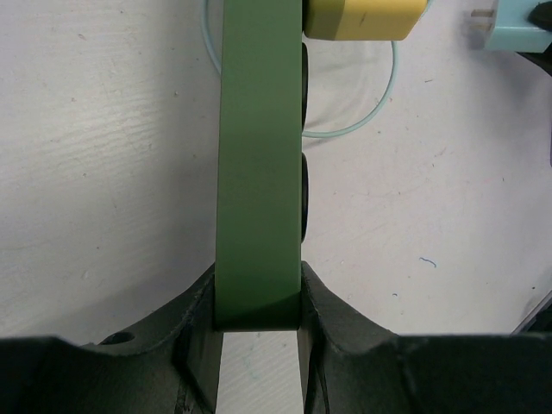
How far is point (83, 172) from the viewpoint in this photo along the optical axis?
14.4 cm

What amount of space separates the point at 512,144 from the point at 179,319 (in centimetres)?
37.5

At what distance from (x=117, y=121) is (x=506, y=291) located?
38.5 cm

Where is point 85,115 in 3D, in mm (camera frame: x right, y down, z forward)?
(-85, -41, 144)

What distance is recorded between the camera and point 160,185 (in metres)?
0.161

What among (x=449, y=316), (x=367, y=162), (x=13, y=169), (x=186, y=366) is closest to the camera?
(x=186, y=366)

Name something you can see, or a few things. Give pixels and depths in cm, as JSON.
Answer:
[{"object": "yellow blocky plug", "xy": [362, 17], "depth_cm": 13.1}]

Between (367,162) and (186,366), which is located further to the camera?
(367,162)

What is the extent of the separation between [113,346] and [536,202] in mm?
442

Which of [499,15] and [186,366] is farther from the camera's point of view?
[499,15]

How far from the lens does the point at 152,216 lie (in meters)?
0.160

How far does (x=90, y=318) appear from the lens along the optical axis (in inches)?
5.83

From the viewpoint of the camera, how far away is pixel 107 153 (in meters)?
0.149

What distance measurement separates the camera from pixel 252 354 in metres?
0.191

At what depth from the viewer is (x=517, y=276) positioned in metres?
0.355

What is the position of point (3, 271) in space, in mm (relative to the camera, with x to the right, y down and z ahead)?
(-110, 24, 132)

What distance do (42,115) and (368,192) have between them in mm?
188

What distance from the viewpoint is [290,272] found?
11.1 centimetres
